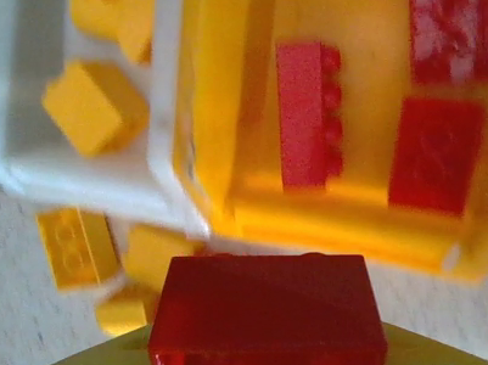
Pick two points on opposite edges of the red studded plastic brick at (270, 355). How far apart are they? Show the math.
True span ≈ 3.1 cm
Edge pixels: (150, 355), (385, 355)
Span in pixels = 385 − 150 = 235 px
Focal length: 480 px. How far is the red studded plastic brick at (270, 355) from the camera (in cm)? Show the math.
Depth = focal length × true span / span in pixels = 480 × 3.1 / 235 = 6.3 cm
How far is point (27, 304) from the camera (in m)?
0.312
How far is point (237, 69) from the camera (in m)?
0.195
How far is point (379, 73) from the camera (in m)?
0.219
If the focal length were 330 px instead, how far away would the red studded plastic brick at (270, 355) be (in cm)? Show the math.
Depth = focal length × true span / span in pixels = 330 × 3.1 / 235 = 4.4 cm
